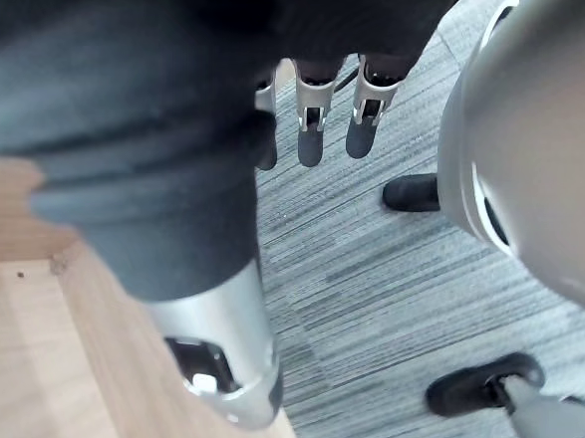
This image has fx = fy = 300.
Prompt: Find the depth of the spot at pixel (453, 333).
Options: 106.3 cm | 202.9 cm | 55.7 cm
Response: 55.7 cm

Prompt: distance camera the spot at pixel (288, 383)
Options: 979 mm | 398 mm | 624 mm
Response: 624 mm

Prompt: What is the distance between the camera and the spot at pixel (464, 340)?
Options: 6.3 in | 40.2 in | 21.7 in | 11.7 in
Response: 21.7 in

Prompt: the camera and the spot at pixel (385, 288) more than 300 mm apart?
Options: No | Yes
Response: Yes

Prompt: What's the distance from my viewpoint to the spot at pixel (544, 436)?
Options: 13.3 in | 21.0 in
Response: 13.3 in

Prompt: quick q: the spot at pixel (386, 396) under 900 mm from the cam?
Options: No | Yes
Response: Yes

